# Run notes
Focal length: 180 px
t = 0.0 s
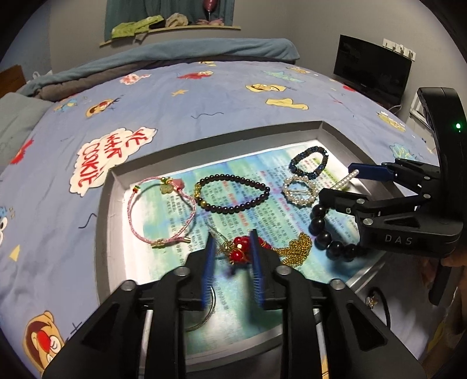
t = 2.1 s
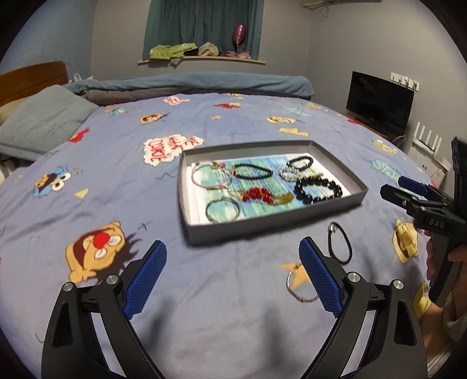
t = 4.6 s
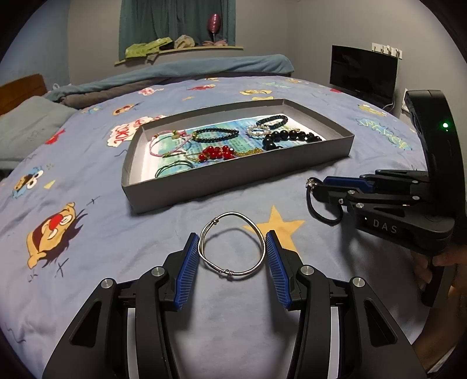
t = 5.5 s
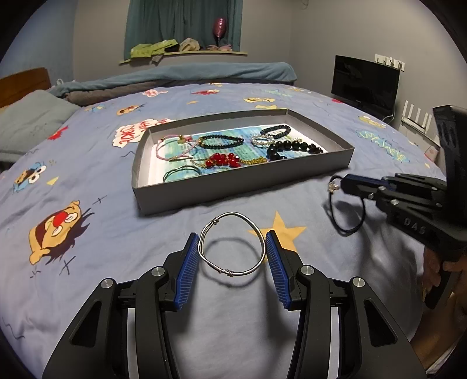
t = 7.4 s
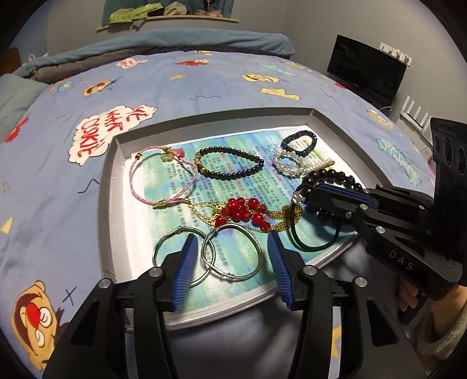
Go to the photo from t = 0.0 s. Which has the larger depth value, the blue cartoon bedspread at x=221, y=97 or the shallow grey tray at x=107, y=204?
the blue cartoon bedspread

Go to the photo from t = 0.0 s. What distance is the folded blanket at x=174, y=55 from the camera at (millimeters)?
727 mm

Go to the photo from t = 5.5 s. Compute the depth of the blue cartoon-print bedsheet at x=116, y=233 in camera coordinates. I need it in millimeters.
142 mm

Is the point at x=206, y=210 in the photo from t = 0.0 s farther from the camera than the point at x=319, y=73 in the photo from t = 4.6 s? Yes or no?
no

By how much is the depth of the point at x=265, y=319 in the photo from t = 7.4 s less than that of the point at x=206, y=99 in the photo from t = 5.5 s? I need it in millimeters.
493 mm

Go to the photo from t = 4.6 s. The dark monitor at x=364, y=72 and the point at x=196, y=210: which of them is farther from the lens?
the dark monitor at x=364, y=72

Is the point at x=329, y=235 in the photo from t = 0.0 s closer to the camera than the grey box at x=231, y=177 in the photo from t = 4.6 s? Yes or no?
yes

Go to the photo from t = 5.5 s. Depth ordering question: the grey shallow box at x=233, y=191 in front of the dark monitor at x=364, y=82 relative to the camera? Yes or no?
yes

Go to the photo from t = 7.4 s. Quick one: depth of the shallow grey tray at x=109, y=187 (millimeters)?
135 mm

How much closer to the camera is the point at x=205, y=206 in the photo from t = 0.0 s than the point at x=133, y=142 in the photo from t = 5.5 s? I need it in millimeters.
132 mm

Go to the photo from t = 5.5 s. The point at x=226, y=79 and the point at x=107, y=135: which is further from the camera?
the point at x=226, y=79

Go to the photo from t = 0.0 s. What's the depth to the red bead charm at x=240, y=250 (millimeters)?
131 mm

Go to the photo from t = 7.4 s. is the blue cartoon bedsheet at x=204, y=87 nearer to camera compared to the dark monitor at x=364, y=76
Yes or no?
yes

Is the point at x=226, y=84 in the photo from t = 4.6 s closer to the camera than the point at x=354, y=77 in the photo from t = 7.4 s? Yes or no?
yes

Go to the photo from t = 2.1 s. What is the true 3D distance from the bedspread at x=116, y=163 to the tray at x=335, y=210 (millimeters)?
431 mm

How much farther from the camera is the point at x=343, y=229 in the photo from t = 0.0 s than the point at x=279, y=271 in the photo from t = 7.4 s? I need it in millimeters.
68 mm

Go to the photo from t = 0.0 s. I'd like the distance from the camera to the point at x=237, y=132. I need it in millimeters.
200 mm

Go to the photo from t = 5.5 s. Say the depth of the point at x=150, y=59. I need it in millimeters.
1525 mm

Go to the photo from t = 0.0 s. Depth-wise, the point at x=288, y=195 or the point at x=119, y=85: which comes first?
the point at x=288, y=195

